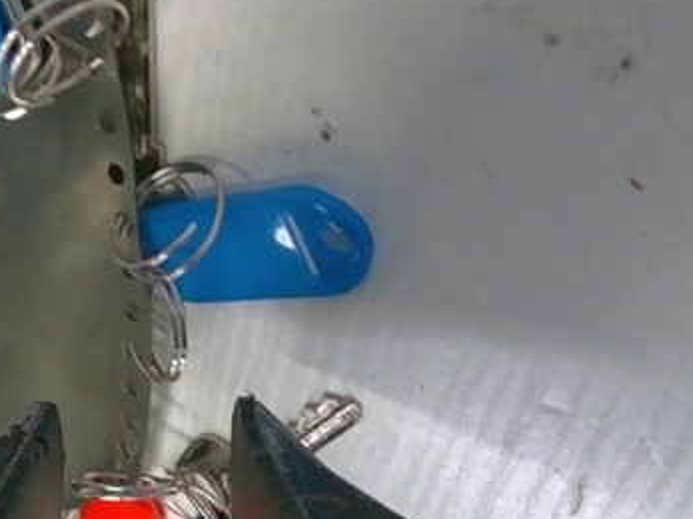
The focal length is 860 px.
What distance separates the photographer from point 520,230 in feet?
0.444

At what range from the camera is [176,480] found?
18.7 centimetres

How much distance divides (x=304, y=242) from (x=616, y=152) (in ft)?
0.158

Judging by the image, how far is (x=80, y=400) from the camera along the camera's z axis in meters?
0.185

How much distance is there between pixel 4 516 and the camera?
85 millimetres

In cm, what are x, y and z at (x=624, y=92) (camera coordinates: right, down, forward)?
(3.4, -2.1, 12.2)

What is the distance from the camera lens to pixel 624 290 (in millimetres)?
133

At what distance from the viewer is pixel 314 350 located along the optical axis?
161mm

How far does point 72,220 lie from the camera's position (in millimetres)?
164

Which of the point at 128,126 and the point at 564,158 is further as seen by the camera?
the point at 128,126

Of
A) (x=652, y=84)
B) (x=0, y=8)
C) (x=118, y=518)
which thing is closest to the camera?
(x=652, y=84)

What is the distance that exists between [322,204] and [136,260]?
3.7 cm

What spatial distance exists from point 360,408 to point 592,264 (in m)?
0.050

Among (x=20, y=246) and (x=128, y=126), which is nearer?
(x=128, y=126)

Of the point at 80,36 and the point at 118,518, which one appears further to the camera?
the point at 118,518

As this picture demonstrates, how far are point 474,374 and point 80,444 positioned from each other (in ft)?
0.310

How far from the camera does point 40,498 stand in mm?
105

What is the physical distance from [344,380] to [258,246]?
3.0 centimetres

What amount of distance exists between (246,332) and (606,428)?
6.4 centimetres

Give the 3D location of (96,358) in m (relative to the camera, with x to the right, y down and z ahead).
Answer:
(-0.053, 0.021, 0.177)

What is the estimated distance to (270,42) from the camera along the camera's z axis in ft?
0.456

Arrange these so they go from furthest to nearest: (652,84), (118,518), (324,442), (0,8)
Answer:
(118,518)
(324,442)
(0,8)
(652,84)

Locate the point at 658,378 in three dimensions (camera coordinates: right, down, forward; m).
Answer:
(0.044, 0.018, 0.136)
